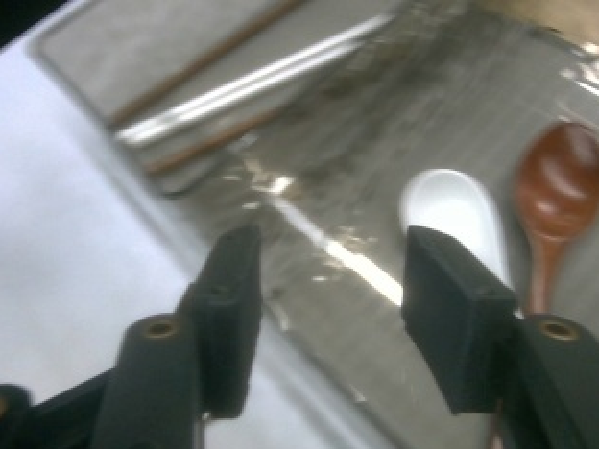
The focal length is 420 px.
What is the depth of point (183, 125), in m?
0.283
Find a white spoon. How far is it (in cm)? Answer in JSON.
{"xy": [454, 217], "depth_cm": 20.7}
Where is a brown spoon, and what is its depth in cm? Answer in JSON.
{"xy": [561, 181], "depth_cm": 20.4}
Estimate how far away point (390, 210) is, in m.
0.236
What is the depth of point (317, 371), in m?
0.207
